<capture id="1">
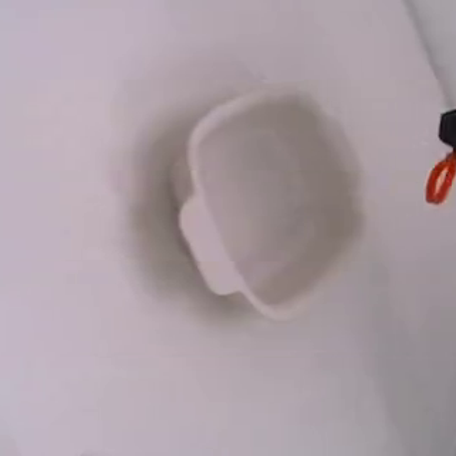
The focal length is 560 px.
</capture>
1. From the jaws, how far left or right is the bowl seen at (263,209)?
Right by 2.9 centimeters.
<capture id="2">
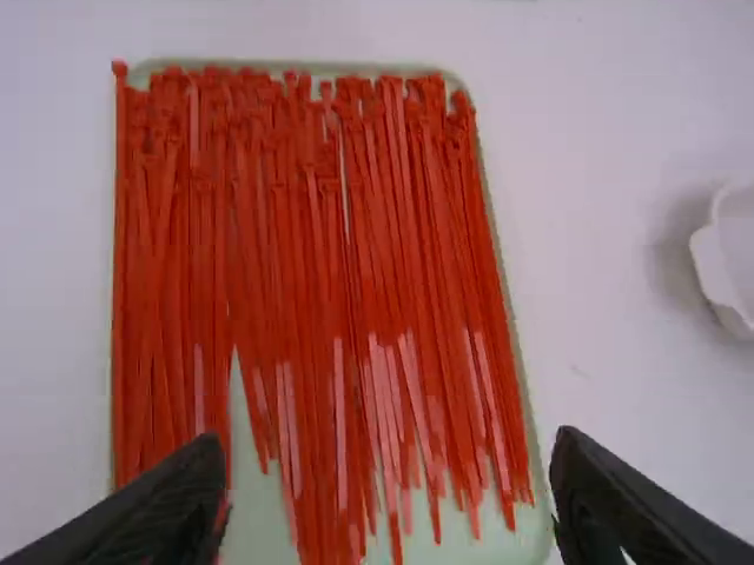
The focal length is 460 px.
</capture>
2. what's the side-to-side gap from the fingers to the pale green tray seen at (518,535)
Right by 8.6 centimeters.
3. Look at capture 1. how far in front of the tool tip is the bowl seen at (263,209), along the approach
Approximately 32.7 centimeters.
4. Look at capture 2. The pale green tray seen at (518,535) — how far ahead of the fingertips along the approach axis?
Approximately 12.6 centimeters.
